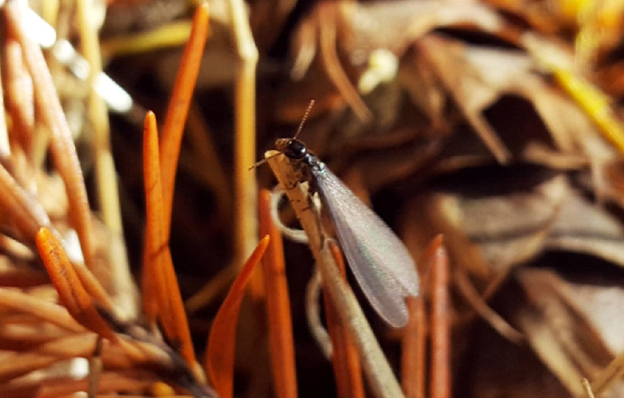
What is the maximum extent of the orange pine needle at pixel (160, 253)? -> around 13 millimeters
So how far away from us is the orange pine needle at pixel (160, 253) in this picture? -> around 44 millimeters
